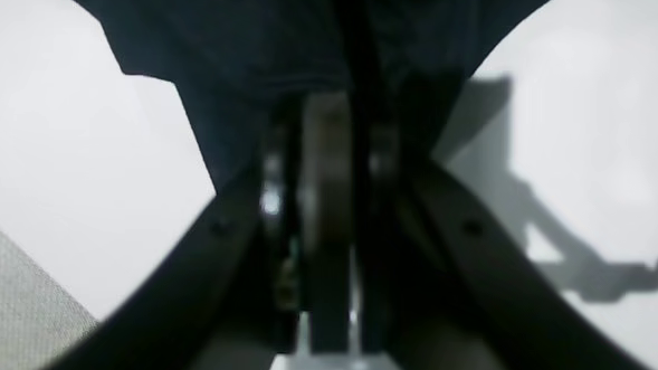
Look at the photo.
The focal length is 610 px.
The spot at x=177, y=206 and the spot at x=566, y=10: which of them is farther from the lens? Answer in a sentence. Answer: Between the spot at x=177, y=206 and the spot at x=566, y=10, the object deeper in the scene is the spot at x=177, y=206.
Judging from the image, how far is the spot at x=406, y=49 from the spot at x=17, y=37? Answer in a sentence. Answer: The distance of the spot at x=406, y=49 from the spot at x=17, y=37 is about 14.9 cm.
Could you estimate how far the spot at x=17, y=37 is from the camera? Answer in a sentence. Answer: By my estimate, the spot at x=17, y=37 is 23.2 cm from the camera.
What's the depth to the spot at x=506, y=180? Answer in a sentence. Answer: Measured from the camera, the spot at x=506, y=180 is 23.3 cm away.
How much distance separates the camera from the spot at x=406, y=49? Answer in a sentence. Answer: The spot at x=406, y=49 lies at roughly 18.7 cm from the camera.
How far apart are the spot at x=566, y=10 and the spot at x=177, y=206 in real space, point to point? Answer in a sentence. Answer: In the real scene, the spot at x=566, y=10 and the spot at x=177, y=206 are separated by 16.4 cm, point to point.
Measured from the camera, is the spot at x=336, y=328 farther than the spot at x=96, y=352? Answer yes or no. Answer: yes
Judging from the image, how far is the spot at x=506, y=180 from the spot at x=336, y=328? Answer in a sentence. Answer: The distance separating the spot at x=506, y=180 and the spot at x=336, y=328 is roughly 15.2 cm.
